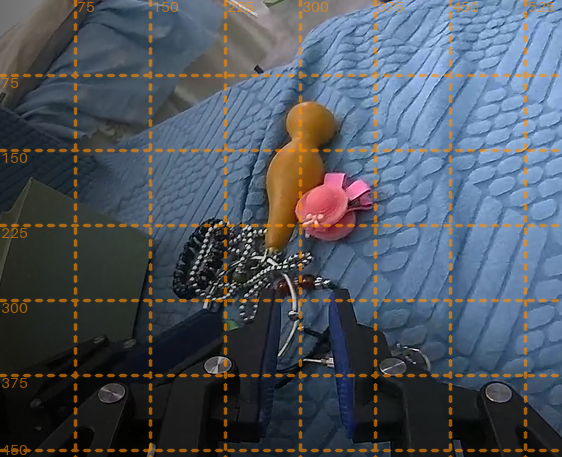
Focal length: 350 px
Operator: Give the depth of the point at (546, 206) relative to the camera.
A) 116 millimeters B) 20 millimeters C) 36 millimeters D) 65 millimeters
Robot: A
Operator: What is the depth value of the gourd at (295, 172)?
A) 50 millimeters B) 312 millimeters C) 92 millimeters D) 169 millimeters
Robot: D
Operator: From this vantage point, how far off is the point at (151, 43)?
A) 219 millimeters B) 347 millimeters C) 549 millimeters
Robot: C
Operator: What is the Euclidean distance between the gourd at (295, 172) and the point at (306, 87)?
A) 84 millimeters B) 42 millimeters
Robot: A
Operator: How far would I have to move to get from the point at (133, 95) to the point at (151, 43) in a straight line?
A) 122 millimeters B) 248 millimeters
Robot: A
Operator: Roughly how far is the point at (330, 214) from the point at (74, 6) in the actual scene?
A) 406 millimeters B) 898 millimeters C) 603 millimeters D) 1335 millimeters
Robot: C
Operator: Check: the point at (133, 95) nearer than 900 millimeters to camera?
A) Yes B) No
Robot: A
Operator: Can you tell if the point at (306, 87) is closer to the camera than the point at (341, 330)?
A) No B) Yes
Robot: A
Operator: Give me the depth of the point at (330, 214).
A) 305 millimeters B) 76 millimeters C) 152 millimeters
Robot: C
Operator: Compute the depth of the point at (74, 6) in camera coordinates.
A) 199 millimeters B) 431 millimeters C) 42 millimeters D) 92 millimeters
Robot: B
